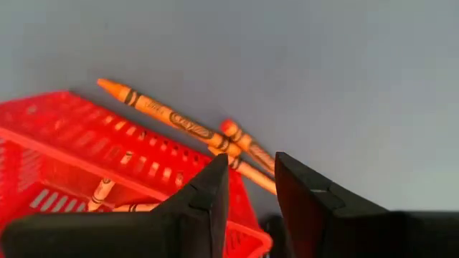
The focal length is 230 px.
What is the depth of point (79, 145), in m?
0.105
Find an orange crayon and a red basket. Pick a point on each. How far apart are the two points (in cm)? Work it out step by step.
Orange crayon: at (126, 95), depth ≈ 13.3 cm
Red basket: at (67, 140), depth ≈ 10.4 cm
Gap across the image ≈ 2.8 cm
Depth gap = 13.3 − 10.4 = 2.9 cm
Distance = √(gap across the image² + depth gap²) = √(2.8² + 2.9²) = 4.0 cm
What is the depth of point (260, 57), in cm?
12.0
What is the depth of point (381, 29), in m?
0.110
